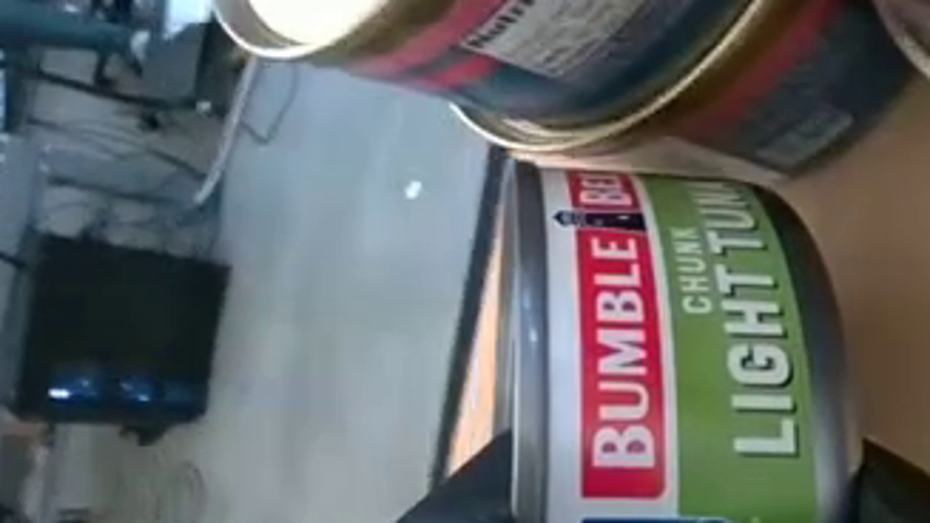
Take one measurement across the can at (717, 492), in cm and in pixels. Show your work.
True span ≈ 3.2 cm
Endpoints: (513, 491), (846, 494)
Apparent span = √((846 − 513)² + (494 − 491)²) = 333 px
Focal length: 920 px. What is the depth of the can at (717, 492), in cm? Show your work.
Distance = focal length × true span / apparent span = 920 × 3.2 / 333 = 8.8 cm
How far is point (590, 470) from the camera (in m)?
0.08
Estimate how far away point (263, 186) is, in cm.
240.1
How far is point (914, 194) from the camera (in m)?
0.14
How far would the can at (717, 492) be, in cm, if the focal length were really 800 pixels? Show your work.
Distance = focal length × true span / apparent span = 800 × 3.2 / 333 = 7.7 cm
